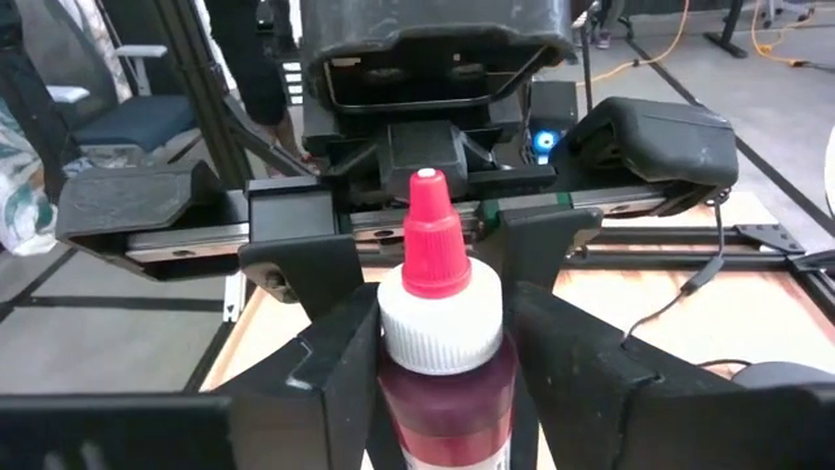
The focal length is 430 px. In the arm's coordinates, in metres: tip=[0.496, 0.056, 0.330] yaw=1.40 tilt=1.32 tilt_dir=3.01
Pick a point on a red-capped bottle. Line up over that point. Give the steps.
Red-capped bottle: at (442, 345)
Spot straight below the gripper: (456, 303)
Error right in the picture ≈ -0.003 m
Error up in the picture ≈ -0.024 m
Picture right, in the arm's axes = (cos(yaw), sin(yaw)) = (cos(1.40), sin(1.40)) = (0.170, 0.985)
Picture up, in the arm's axes = (-sin(yaw), cos(yaw)) = (-0.985, 0.170)
Move = error right × picture right + error up × picture up = -0.003 × (0.170, 0.985) + (-0.024) × (-0.985, 0.170) = (0.023, -0.007) m
New position = tip + move = (0.496, 0.056) + (0.023, -0.007) = (0.519, 0.049) m
Distance to move = √(0.023² + (-0.007)²) = 0.024 m
Lined up before moving (within 0.02 m)? 0.024 ≥ 0.02, so no
